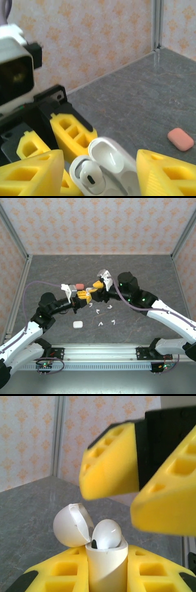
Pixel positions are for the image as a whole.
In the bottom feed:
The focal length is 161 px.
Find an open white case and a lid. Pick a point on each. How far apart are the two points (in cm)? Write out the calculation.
Open white case: at (104, 567), depth ~ 6.9 cm
Lid: at (70, 526), depth ~ 7.2 cm
Gap in the image plane ~ 2.3 cm
Depth gap = 7.2 - 6.9 = 0.3 cm
Total distance = sqrt(gap in the image plane**2 + depth gap**2) = sqrt(2.3**2 + 0.3**2) = 2.3 cm
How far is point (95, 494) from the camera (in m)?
0.106
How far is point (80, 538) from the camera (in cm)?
7.3
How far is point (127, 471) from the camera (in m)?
0.123
